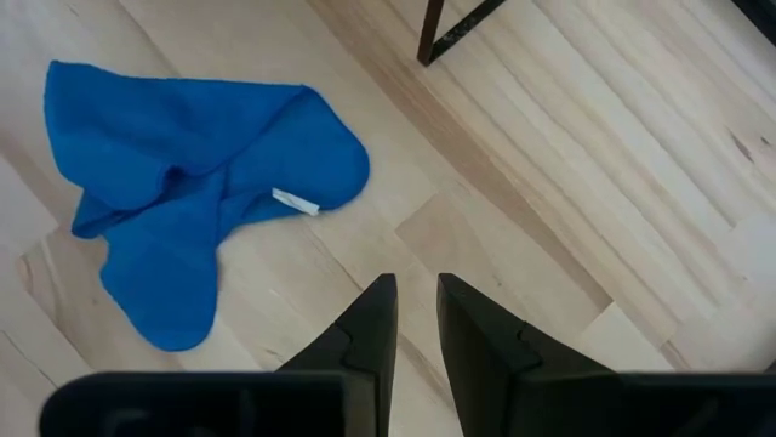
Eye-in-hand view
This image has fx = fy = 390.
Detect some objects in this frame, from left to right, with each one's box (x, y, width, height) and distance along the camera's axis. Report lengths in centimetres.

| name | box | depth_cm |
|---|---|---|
| blue cloth | [44, 62, 325, 289] | 25.7 |
| black metal furniture leg | [417, 0, 89, 66] | 28.6 |

